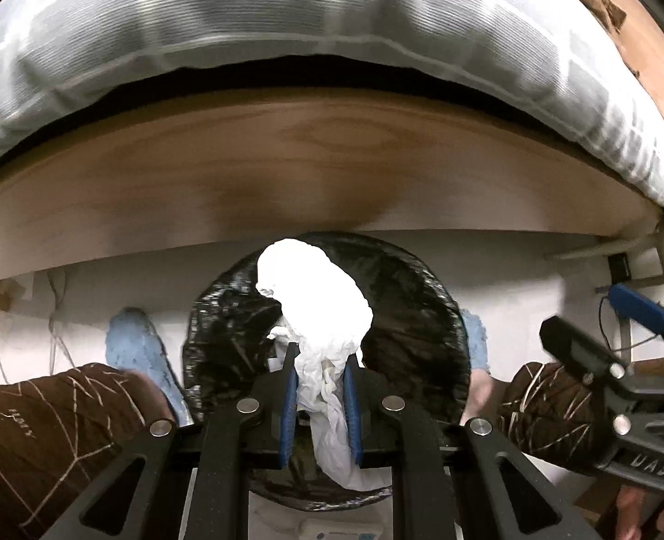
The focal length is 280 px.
i need the depth for the wooden bed frame board at (299, 166)
In m, please. Just the number. -> 0.159
i need the depth for the point at (450, 125)
In m, please. Just the number. -> 0.129
i need the depth for the point at (203, 431)
In m, please. Just the number. -> 0.062
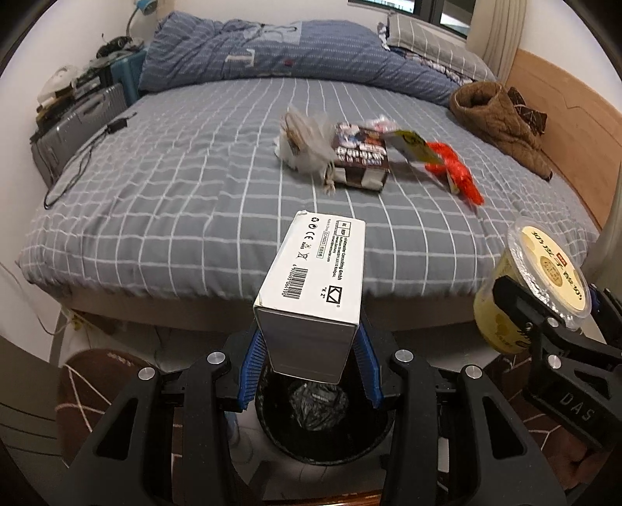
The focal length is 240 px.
i need the depth for the yellow card at (414, 144)
In m, please. Just the number. -> 0.347
i need the depth for the dark printed box at (360, 156)
In m, please. Just the number. -> 0.333
i need the depth for the red plastic bag at (455, 171)
In m, please. Just the number. -> 0.351
